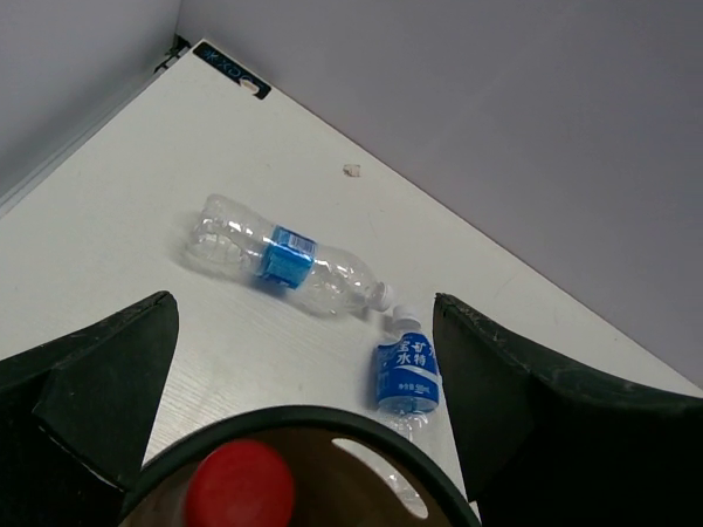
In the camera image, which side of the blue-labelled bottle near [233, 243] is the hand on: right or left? right
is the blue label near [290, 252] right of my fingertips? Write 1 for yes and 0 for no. 0
